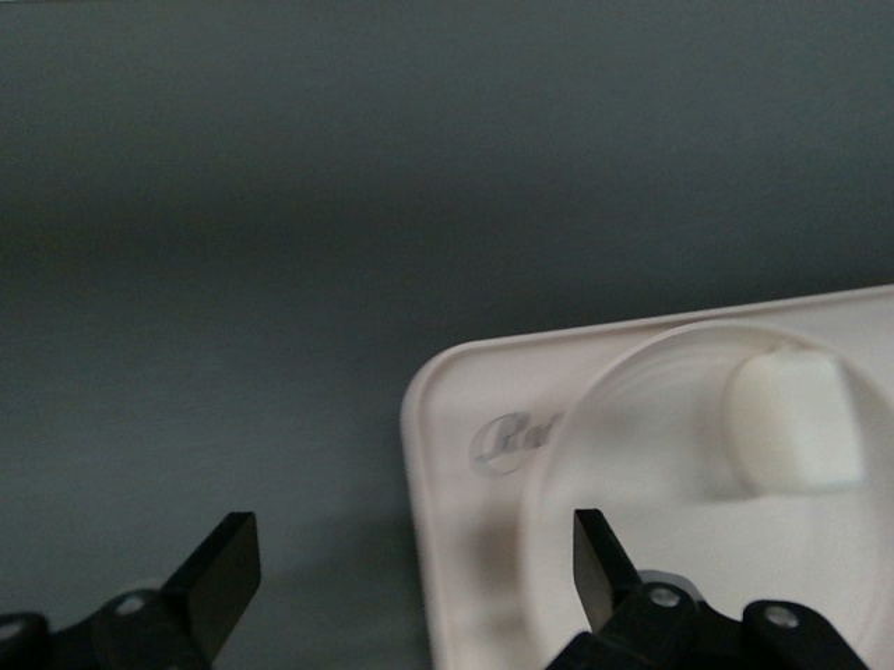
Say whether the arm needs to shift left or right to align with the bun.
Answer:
right
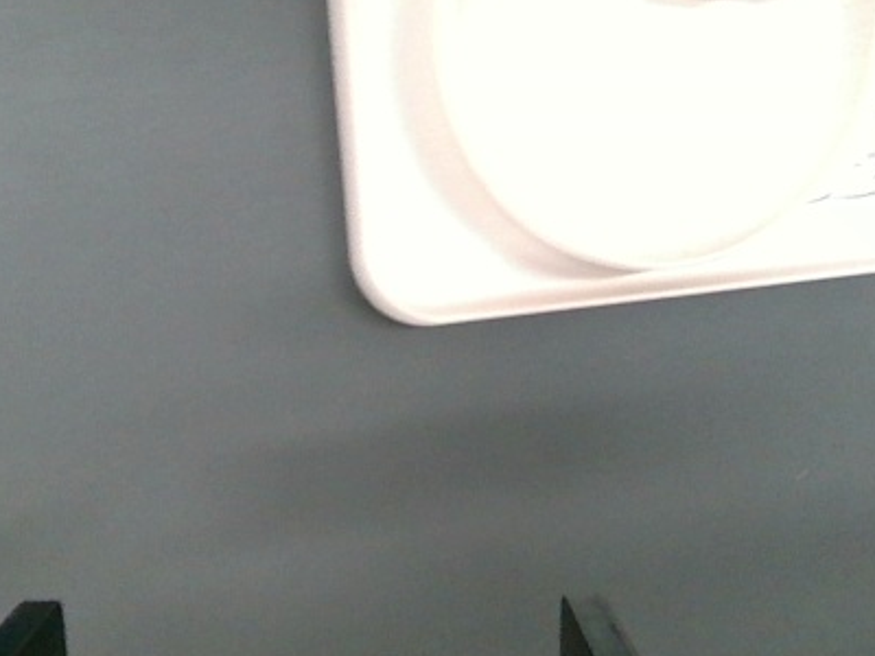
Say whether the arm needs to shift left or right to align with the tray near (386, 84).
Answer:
right
